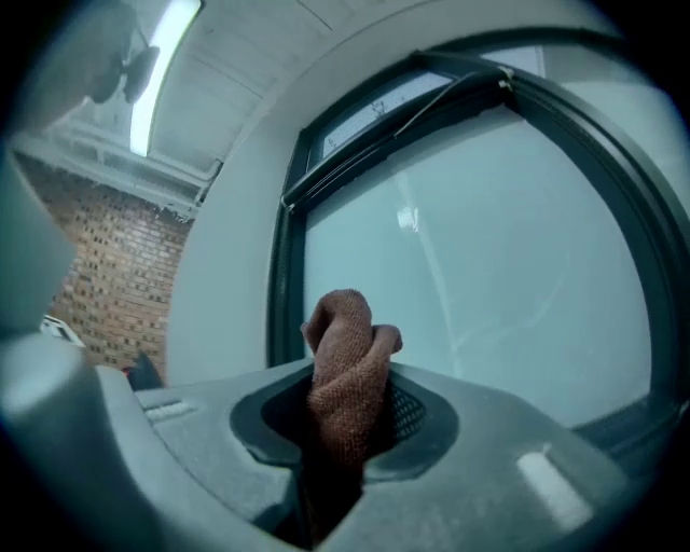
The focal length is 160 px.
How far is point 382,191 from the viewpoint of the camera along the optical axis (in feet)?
1.426

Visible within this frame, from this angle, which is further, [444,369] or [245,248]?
[245,248]

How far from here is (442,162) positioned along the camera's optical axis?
328 mm

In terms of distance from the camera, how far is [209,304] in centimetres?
38.1

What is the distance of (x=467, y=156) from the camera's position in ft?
0.936

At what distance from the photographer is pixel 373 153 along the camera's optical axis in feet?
1.400

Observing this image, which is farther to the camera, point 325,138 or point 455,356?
point 325,138

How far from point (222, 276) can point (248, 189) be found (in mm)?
393

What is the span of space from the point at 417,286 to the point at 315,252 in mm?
365

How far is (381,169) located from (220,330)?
68.2cm

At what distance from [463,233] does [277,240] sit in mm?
575

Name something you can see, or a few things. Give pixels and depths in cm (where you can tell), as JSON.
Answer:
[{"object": "brick wall", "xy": [101, 285]}, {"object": "brown cloth", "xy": [345, 346], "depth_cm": 7.9}, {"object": "window glass", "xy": [486, 249]}, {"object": "ceiling light", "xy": [163, 60]}]

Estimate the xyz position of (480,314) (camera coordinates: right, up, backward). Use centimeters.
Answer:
(22.1, -6.5, -22.1)

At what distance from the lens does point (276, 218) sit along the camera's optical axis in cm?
64.4

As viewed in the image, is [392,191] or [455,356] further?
[392,191]

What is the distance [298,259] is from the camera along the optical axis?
0.567m

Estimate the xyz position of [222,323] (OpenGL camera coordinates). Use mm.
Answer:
(-353, -141, -393)

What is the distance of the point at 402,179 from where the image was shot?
396mm
